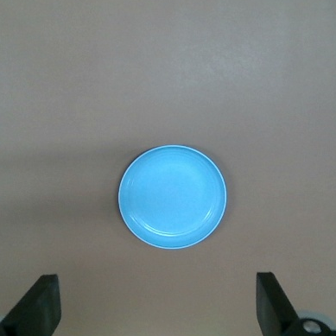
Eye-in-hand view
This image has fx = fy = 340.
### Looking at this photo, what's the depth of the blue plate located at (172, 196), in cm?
It's roughly 63 centimetres from the lens.

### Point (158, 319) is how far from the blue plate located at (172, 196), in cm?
About 26 centimetres, straight-line.

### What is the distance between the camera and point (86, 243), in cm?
Somewhere near 65 centimetres.

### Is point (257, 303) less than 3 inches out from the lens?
no

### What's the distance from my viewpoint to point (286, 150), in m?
About 0.62 metres from the camera.

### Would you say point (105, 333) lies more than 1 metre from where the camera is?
no

